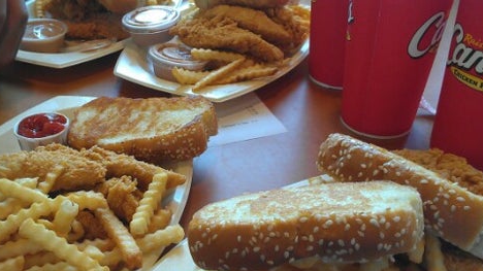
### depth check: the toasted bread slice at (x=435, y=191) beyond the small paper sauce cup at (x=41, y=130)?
no

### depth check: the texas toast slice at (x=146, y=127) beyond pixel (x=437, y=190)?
yes

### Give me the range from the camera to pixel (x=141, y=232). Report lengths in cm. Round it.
It's 37 centimeters away.

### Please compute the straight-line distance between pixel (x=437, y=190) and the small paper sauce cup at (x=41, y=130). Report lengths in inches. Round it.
It's about 12 inches.

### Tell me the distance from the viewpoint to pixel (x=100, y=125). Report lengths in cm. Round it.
Estimated at 48 centimeters.

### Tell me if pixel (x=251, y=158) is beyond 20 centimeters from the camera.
yes

